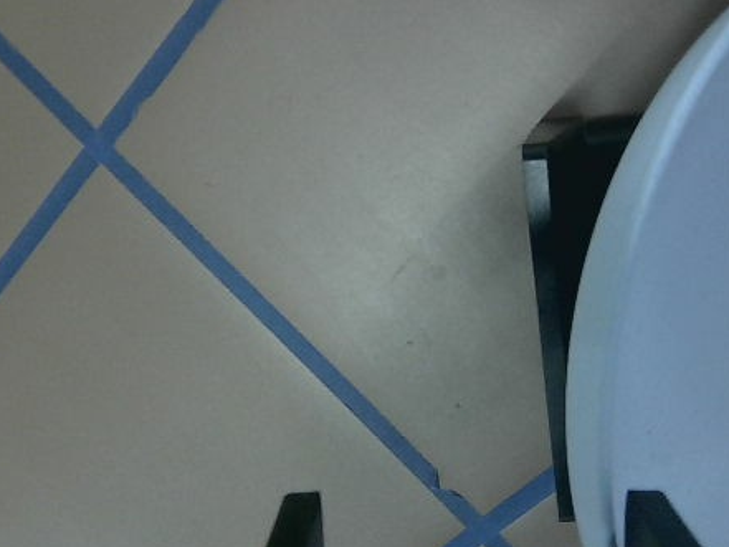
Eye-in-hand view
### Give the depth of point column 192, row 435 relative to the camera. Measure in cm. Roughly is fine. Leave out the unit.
36

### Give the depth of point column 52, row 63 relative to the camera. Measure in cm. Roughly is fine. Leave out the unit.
32

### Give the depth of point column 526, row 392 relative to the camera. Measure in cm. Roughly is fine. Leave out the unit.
31

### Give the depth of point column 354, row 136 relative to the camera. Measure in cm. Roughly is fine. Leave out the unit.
30

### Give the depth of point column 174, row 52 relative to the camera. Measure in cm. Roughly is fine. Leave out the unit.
31

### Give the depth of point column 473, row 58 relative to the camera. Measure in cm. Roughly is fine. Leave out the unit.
28

